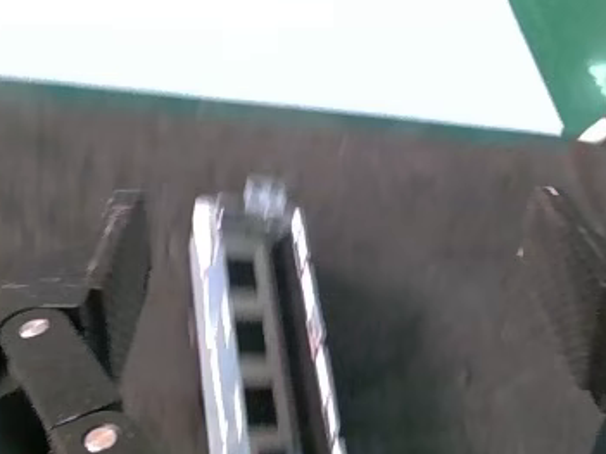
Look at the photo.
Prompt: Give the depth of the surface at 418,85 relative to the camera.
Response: 500 millimeters.

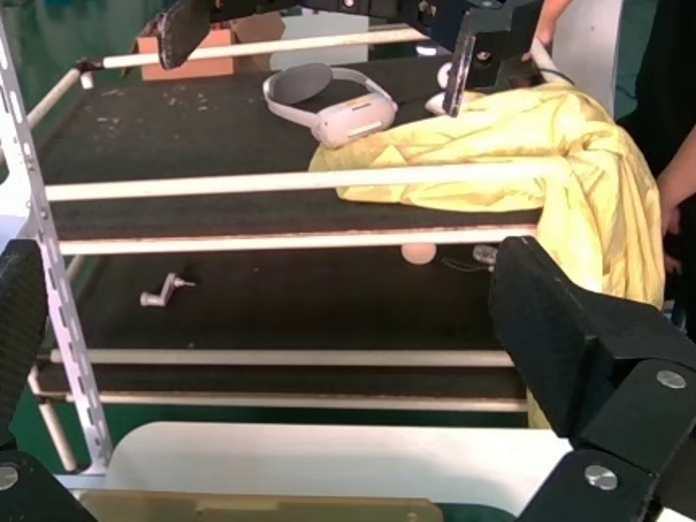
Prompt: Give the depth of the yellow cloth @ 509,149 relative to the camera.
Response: 1205 millimeters.

